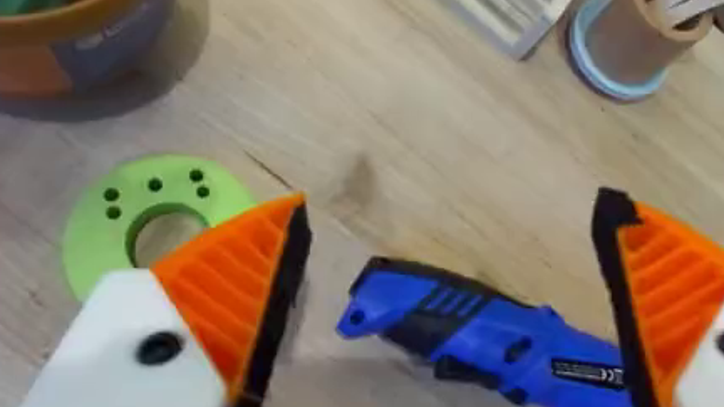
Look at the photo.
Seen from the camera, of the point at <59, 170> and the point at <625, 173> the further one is the point at <625, 173>.
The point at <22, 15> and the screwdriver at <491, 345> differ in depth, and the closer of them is the point at <22, 15>.
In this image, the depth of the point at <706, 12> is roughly 36.0 cm.
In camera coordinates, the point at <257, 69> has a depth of 35.5 cm.
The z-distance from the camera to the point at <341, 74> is 36.7 cm.
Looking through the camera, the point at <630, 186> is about 39.5 cm away.
